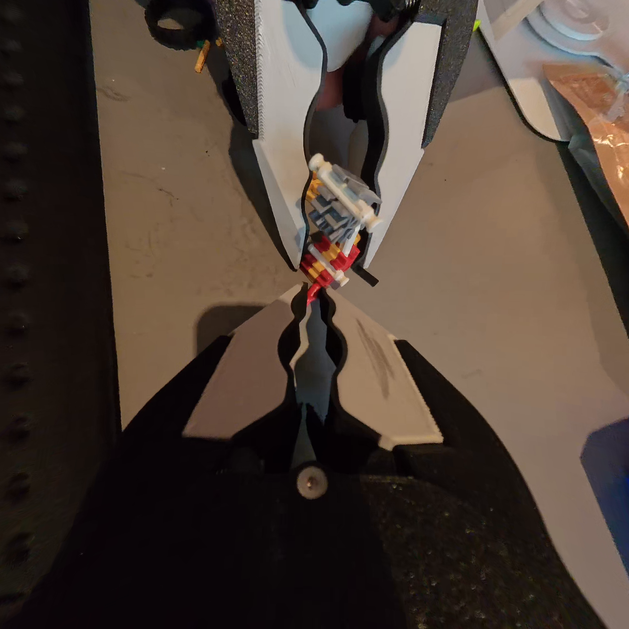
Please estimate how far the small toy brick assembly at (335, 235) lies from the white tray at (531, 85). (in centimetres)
24.1 cm.
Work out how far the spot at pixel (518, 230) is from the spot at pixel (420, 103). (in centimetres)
11.9 cm.
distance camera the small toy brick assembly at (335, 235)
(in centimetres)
10.4 cm.
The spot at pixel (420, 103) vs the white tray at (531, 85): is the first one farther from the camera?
No.
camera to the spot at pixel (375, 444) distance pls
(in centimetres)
6.5 cm.
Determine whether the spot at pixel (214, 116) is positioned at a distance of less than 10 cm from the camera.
No.
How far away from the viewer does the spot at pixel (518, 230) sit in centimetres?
17.9 cm.
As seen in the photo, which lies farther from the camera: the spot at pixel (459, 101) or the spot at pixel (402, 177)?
The spot at pixel (459, 101).
